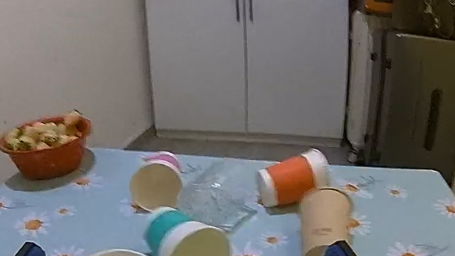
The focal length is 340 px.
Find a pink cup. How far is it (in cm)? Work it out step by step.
Location: (156, 180)
Opposite edges: (129, 184), (181, 178)
Size in the image = √((181 − 129)² + (184 − 178)²) = 52 px
Actual size ≈ 7.5 cm
Depth = focal length × actual size / size in the image = 340 × 7.5 / 52 = 49.0 cm
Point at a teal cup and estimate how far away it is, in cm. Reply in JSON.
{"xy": [190, 247], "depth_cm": 32.3}
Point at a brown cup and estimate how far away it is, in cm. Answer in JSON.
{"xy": [323, 229], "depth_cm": 33.6}
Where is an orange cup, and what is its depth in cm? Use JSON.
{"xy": [293, 178], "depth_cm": 45.3}
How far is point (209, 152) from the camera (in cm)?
172.0
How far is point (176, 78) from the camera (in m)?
1.789
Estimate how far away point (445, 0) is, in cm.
86.7
